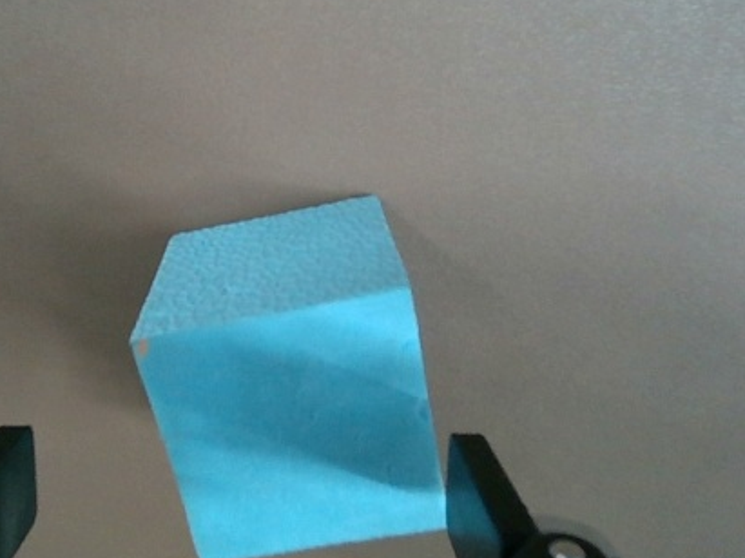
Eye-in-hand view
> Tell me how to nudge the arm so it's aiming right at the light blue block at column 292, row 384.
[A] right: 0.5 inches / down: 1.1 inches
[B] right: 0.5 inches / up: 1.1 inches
B
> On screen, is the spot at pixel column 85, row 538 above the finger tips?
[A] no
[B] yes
A
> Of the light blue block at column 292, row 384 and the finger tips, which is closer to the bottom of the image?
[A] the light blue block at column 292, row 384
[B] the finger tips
B
